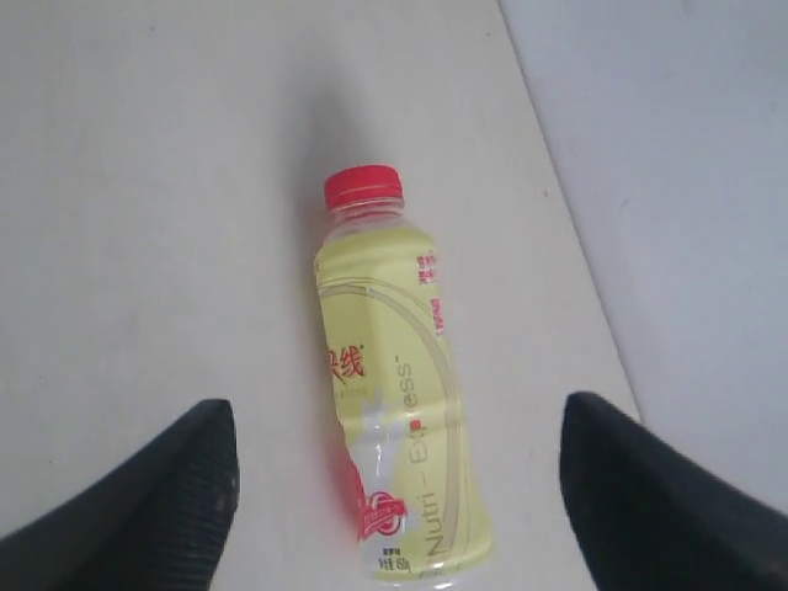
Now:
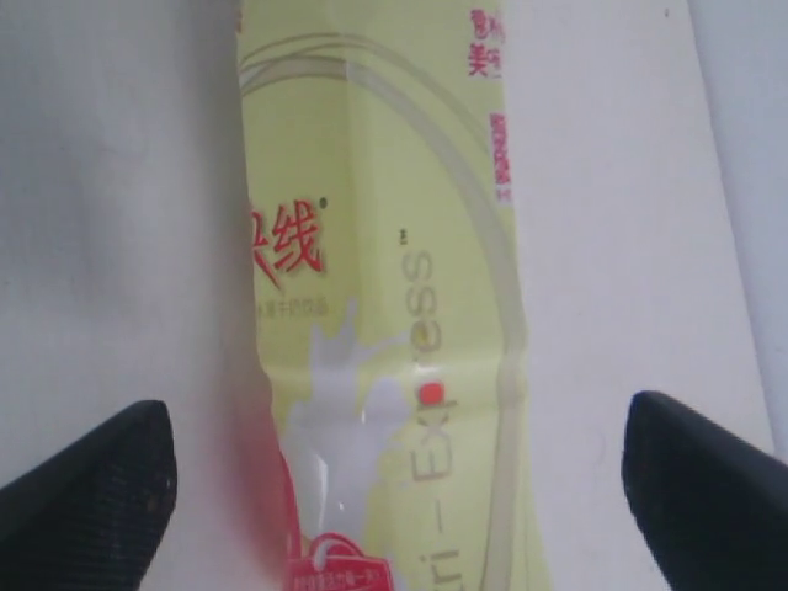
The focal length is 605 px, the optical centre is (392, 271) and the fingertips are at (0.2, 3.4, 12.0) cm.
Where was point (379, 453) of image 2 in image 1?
[395, 452]
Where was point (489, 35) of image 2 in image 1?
[426, 265]
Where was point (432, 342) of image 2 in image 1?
[413, 402]
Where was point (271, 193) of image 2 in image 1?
[337, 342]
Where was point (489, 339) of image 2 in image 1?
[439, 397]
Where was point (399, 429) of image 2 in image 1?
[403, 441]
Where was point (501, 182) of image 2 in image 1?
[438, 328]
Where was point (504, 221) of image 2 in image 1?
[441, 345]
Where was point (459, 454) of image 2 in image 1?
[430, 450]
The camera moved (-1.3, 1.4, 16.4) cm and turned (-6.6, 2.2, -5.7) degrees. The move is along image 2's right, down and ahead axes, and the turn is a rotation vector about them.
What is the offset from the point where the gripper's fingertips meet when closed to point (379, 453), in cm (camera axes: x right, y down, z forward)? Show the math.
In image 1: (395, 452)
Lens distortion: small
Without the rotation = (395, 452) rotated by (6.6, -2.2, 5.7) degrees = (358, 377)
Parallax in y = 377 - 453 = -76 px
Pixels from centre = 377 - 271 = 106 px
Depth = (focal length * move down - pixels from centre * move ahead) / parallax = (605 * 1.4 - 106 * 16.4) / (-76) = (847 - 1738.4) / (-76) = -891.4 / (-76) = 11.7 cm
Right of the camera = (x - centre x) * depth / focal length = (379 - 392) * 11.7 / 605 = -0.3 cm
Down from the camera = (y - centre y) * depth / focal length = (453 - 271) * 11.7 / 605 = 3.5 cm
Offset = (right, down, depth) - fingertips = (-0.3, 3.5, 11.7) - (0.2, 3.4, 12.0) = (-0.5, 0.1, -0.3) cm
If I closed now, would that point be between the fingertips? yes
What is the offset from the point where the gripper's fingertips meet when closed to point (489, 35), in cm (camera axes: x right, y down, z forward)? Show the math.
In image 1: (426, 265)
Lens distortion: small
Without the rotation = (426, 265) rotated by (6.6, -2.2, 5.7) degrees = (407, 197)
Parallax in y = 197 - 35 = 162 px
Pixels from centre = 197 - 271 = -74 px
Depth = (focal length * move down - pixels from centre * move ahead) / parallax = (605 * 1.4 - (-74) * 16.4) / 162 = (847 - (-1213.6)) / 162 = 2060.6 / 162 = 12.7 cm
Right of the camera = (x - centre x) * depth / focal length = (489 - 392) * 12.7 / 605 = 2.0 cm
Down from the camera = (y - centre y) * depth / focal length = (35 - 271) * 12.7 / 605 = -5.0 cm
Offset = (right, down, depth) - fingertips = (2.0, -5.0, 12.7) - (0.2, 3.4, 12.0) = (1.8, -8.4, 0.7) cm
If I closed now, would that point be between the fingertips? no
